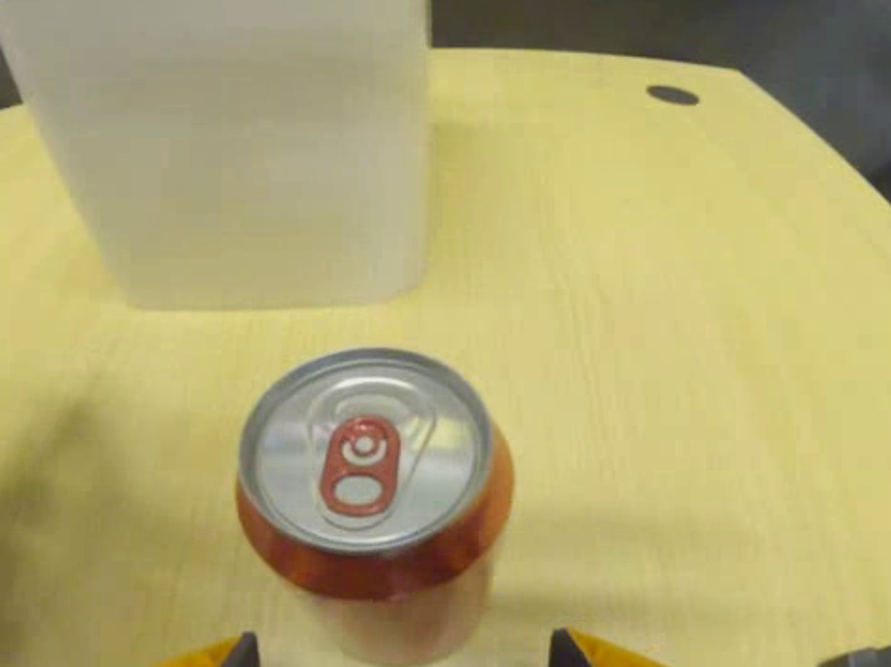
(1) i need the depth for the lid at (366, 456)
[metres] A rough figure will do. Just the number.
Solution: 0.12
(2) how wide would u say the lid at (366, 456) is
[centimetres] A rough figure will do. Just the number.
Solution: 5
